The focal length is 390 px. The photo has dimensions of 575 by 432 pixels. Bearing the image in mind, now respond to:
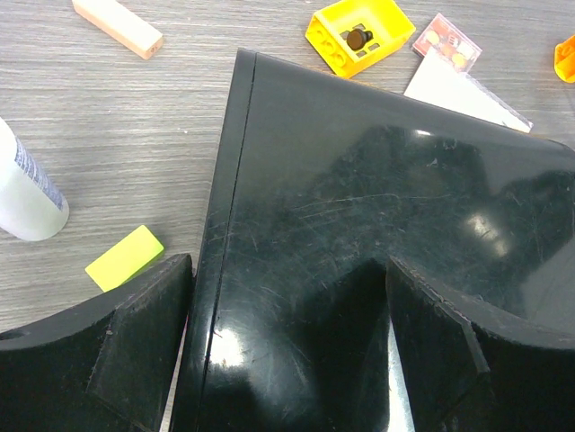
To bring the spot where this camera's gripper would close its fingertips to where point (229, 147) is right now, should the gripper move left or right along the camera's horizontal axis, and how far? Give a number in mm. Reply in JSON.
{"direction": "left", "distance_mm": 21}

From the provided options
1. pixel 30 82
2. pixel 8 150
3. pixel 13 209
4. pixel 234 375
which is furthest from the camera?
pixel 30 82

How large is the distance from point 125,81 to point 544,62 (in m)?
0.516

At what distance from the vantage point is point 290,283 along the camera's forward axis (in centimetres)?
13.4

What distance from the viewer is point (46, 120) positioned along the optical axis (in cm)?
31.3

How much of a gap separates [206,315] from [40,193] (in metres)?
0.176

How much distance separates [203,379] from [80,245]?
0.221 metres

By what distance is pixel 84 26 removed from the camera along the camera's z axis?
1.129ft

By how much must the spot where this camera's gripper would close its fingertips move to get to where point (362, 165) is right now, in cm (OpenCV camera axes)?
(3.0, -3.9, 0.6)

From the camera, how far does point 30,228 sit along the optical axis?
26.0 cm

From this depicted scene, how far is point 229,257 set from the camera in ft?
0.428

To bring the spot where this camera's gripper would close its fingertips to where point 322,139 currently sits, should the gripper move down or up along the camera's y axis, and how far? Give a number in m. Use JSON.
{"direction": "up", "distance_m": 0.049}

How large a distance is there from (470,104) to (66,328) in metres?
0.463

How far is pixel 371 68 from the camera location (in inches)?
16.57

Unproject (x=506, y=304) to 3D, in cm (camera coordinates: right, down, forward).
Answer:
(9.1, 3.7, 15.8)

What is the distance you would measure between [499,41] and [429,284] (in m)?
0.510

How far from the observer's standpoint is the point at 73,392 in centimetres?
7.0

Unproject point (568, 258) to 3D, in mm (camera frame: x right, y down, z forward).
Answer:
(131, 20, 176)

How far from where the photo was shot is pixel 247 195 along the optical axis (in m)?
0.138

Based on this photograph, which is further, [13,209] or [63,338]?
[13,209]

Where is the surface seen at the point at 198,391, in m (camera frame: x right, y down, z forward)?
(-0.027, 0.053, 0.117)

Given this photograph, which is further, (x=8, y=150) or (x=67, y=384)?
(x=8, y=150)

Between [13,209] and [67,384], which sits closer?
[67,384]

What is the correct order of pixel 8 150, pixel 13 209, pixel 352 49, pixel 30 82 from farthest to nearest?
pixel 352 49 → pixel 30 82 → pixel 13 209 → pixel 8 150

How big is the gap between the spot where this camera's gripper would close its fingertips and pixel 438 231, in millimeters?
64

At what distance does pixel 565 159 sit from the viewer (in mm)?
193

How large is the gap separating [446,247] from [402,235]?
2.0 cm
